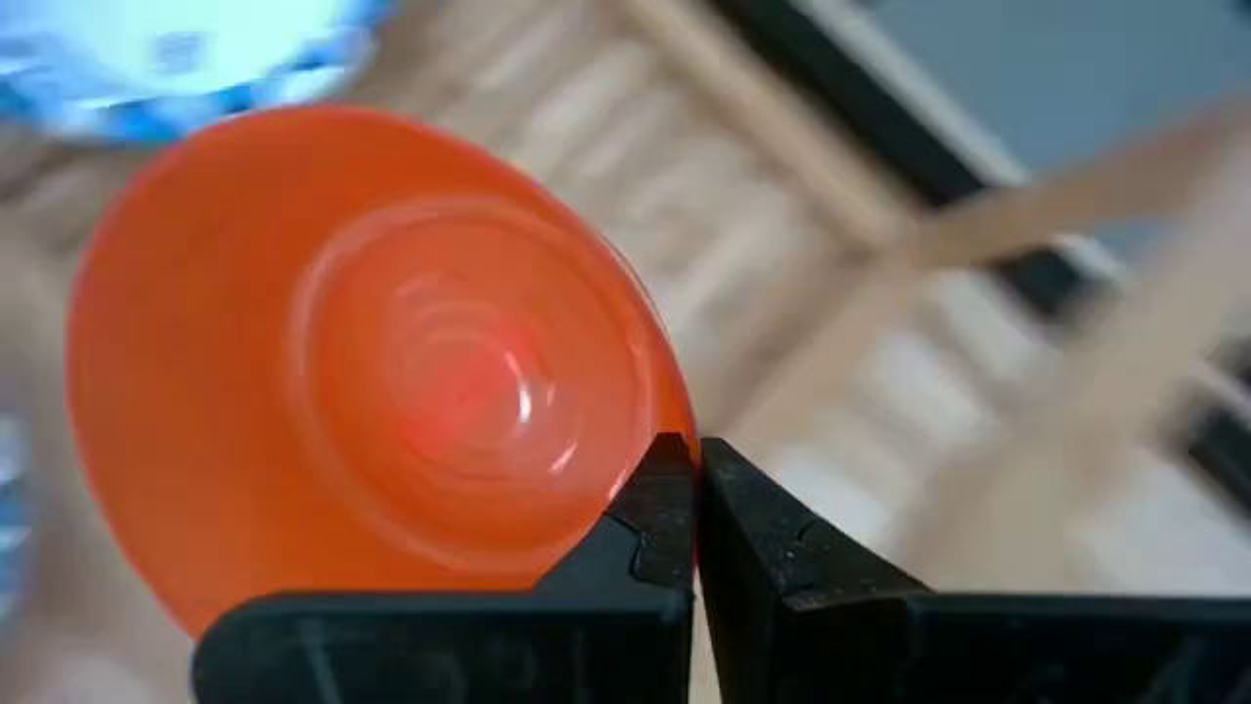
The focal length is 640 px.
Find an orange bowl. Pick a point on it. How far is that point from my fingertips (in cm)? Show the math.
Where the fingertips would meet: at (694, 466), depth ~ 10.9 cm
Orange bowl: at (376, 382), depth ~ 13.8 cm
Ahead = object depth - fingertip depth = 13.8 - 10.9 = 2.9 cm
Right of the fingertips ~ -6.7 cm
Down from the fingertips ~ -1.3 cm
Total distance = sqrt(ahead**2 + right**2 + down**2) = sqrt(2.9**2 + (-6.7)**2 + (-1.3)**2) = 7.4 cm
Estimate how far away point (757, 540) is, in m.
0.07
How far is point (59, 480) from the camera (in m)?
0.23
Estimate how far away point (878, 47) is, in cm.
27.8
